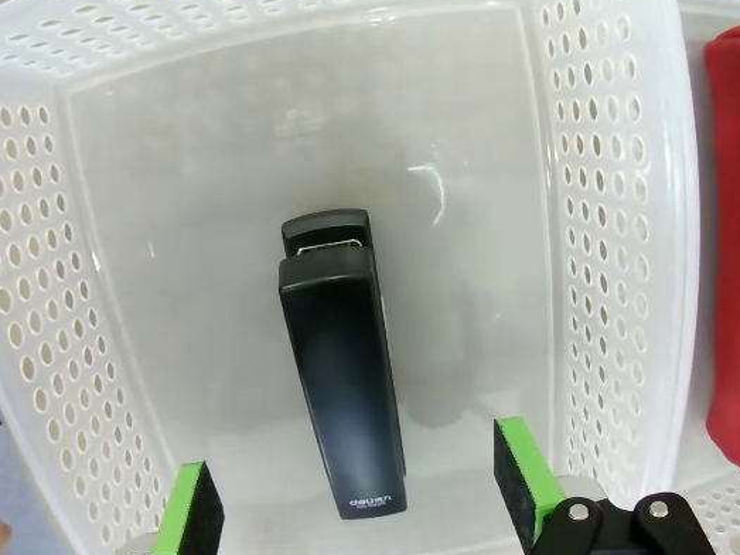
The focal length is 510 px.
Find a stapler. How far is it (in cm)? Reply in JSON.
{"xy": [341, 380], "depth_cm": 16.1}
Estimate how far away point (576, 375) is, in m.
0.200
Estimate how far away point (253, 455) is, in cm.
22.4
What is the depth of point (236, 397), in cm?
21.5
